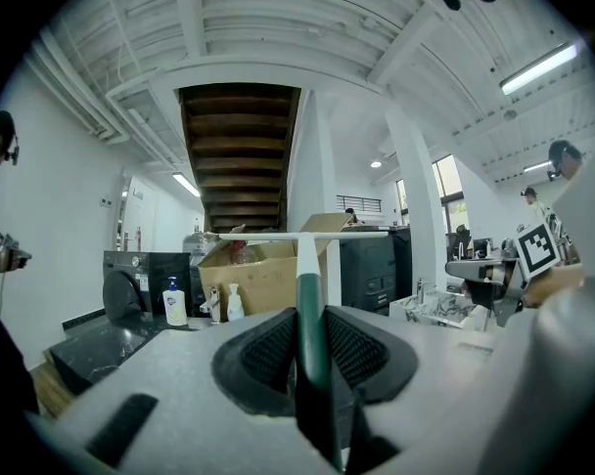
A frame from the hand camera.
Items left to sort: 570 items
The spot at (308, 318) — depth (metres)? 0.10m.
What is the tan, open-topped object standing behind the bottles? It is a cardboard box.
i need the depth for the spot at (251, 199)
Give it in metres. I'd say 2.17m.
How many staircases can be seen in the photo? One
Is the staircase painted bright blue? No
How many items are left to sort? There are 570 items left to sort.
